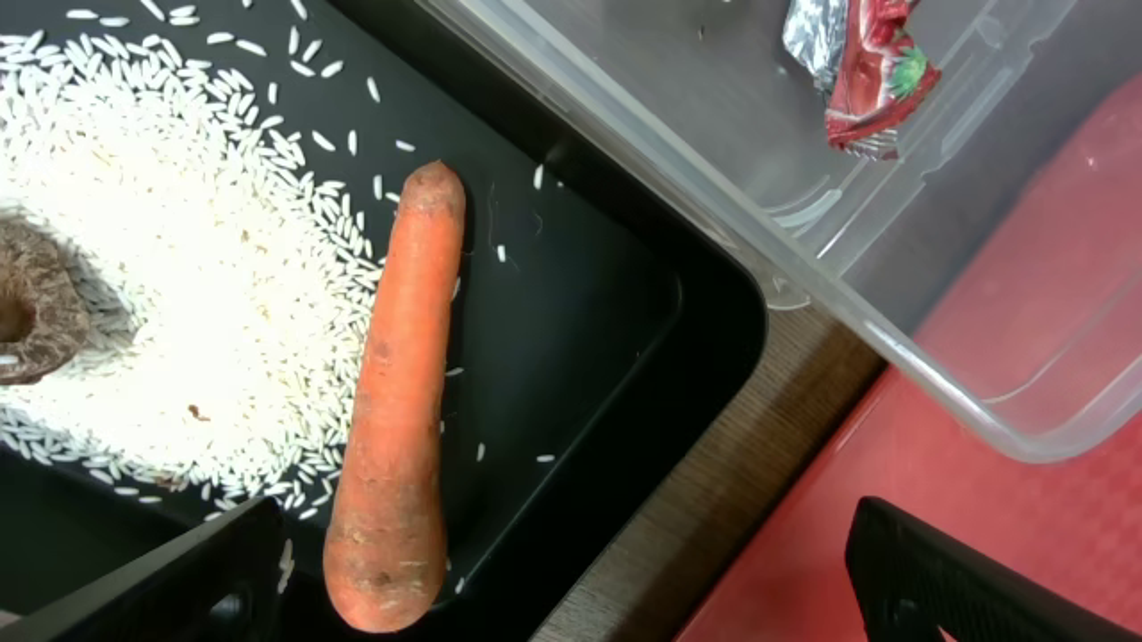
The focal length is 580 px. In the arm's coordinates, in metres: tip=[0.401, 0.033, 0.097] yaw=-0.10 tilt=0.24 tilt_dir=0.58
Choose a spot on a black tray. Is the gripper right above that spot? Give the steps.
Black tray: pixel (609, 336)
Spot straight below the gripper: (510, 331)
Gap right in the image ≈ 0.035 m
Gap up in the image ≈ -0.004 m
Image right, in the arm's axes = (cos(yaw), sin(yaw)) = (cos(-0.10), sin(-0.10)) = (0.995, -0.100)
Image up, in the arm's axes = (-sin(yaw), cos(yaw)) = (0.100, 0.995)
Move = gap right * image right + gap up * image up = 0.035 * (0.995, -0.100) + (-0.004) * (0.100, 0.995) = (0.034, -0.007) m
Goal = tip + move = (0.401, 0.033) + (0.034, -0.007) = (0.435, 0.026) m
Distance to move = sqrt(0.034^2 + (-0.007)^2) = 0.035 m
Lined up (within 0.02 m)? 0.035 >= 0.02, so no
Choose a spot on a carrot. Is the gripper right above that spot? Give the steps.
Carrot: pixel (386, 551)
Spot straight below the gripper: (510, 331)
Gap right in the image ≈ -0.041 m
Gap up in the image ≈ -0.056 m
Image right, in the arm's axes = (cos(yaw), sin(yaw)) = (cos(-0.10), sin(-0.10)) = (0.995, -0.100)
Image up, in the arm's axes = (-sin(yaw), cos(yaw)) = (0.100, 0.995)
Move = gap right * image right + gap up * image up = -0.041 * (0.995, -0.100) + (-0.056) * (0.100, 0.995) = (-0.046, -0.052) m
Goal = tip + move = (0.401, 0.033) + (-0.046, -0.052) = (0.355, -0.019) m
Distance to move = sqrt((-0.046)^2 + (-0.052)^2) = 0.069 m
Lined up (within 0.02 m)? 0.069 >= 0.02, so no
